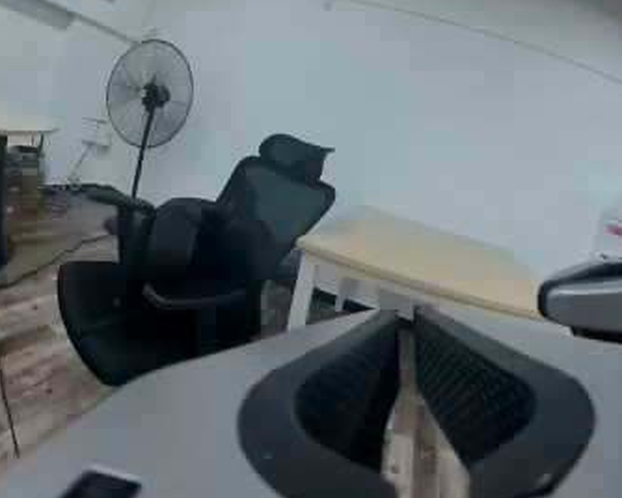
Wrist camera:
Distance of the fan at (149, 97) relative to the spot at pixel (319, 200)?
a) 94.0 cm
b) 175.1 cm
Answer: b
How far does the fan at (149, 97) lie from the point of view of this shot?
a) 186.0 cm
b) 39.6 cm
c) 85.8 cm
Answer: a
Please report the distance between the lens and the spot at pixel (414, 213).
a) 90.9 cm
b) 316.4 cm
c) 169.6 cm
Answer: c
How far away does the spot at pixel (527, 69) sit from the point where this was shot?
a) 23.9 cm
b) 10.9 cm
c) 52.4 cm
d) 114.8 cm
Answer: d
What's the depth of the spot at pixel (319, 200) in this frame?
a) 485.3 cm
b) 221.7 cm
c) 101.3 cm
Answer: c
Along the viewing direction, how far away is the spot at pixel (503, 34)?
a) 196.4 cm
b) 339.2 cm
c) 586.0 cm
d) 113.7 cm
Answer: d
